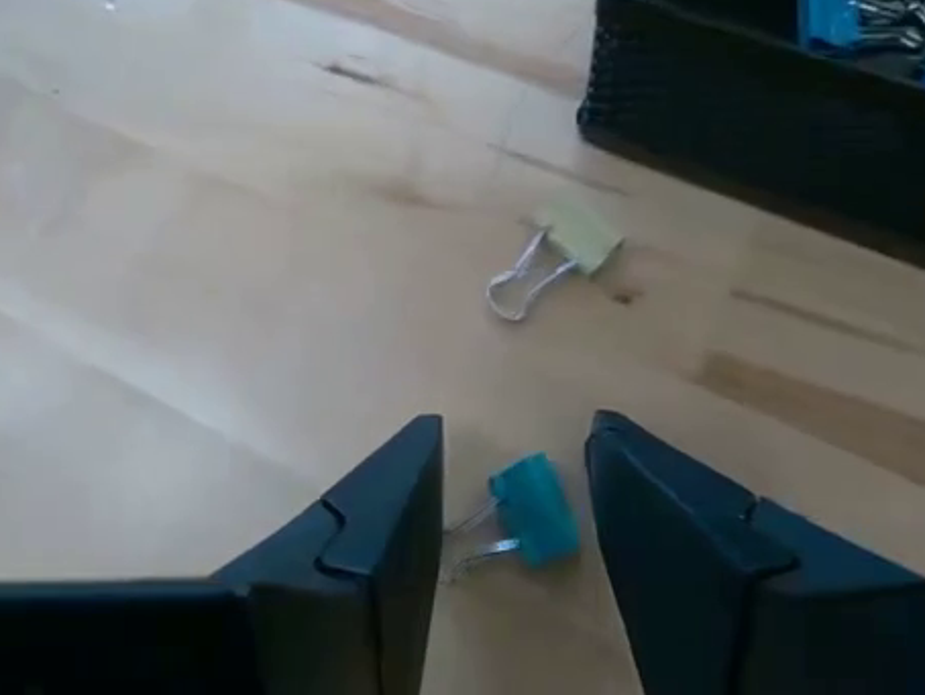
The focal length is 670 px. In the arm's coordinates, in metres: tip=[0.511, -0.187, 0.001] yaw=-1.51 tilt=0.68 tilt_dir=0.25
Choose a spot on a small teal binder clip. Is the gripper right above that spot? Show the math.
Small teal binder clip: pixel (532, 512)
Going straight down, the gripper lands at: (527, 444)
Error right in the picture ~ 0.000 m
Error up in the picture ~ -0.011 m
Picture right, in the arm's axes = (cos(yaw), sin(yaw)) = (cos(-1.51), sin(-1.51)) = (0.061, -0.998)
Picture up, in the arm's axes = (-sin(yaw), cos(yaw)) = (0.998, 0.061)
Move = error right * picture right + error up * picture up = 0.000 * (0.061, -0.998) + (-0.011) * (0.998, 0.061) = (-0.011, -0.001) m
Goal = tip + move = (0.511, -0.187) + (-0.011, -0.001) = (0.500, -0.188) m
Length of the move = sqrt((-0.011)**2 + (-0.001)**2) = 0.011 m
Lined up (within 0.02 m)? 0.011 < 0.02, so yes
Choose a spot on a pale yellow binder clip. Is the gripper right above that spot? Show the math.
Pale yellow binder clip: pixel (557, 257)
Going straight down, the gripper lands at: (527, 444)
Error right in the picture ~ 0.006 m
Error up in the picture ~ 0.033 m
Picture right, in the arm's axes = (cos(yaw), sin(yaw)) = (cos(-1.51), sin(-1.51)) = (0.061, -0.998)
Picture up, in the arm's axes = (-sin(yaw), cos(yaw)) = (0.998, 0.061)
Move = error right * picture right + error up * picture up = 0.006 * (0.061, -0.998) + 0.033 * (0.998, 0.061) = (0.033, -0.004) m
Goal = tip + move = (0.511, -0.187) + (0.033, -0.004) = (0.544, -0.191) m
Length of the move = sqrt(0.033**2 + (-0.004)**2) = 0.033 m
Lined up (within 0.02 m)? 0.033 >= 0.02, so no
